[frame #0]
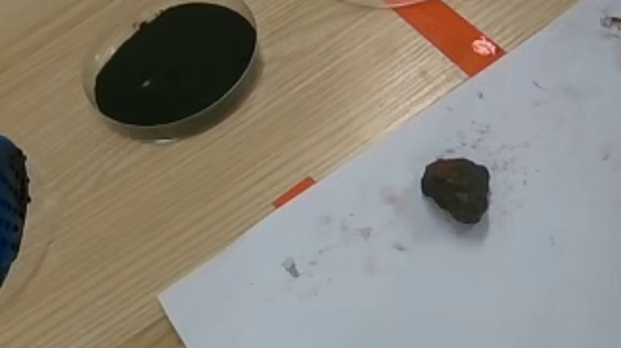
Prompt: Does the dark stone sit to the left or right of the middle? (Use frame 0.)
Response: right

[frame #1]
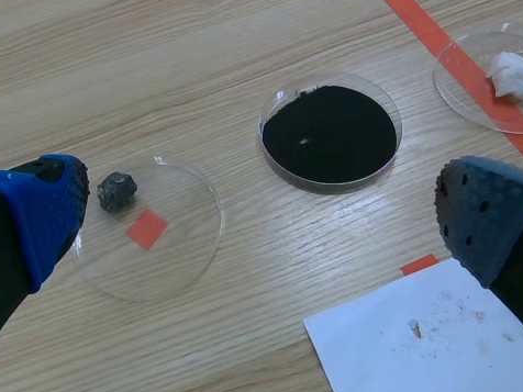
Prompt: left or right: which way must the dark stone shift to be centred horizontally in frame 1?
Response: right

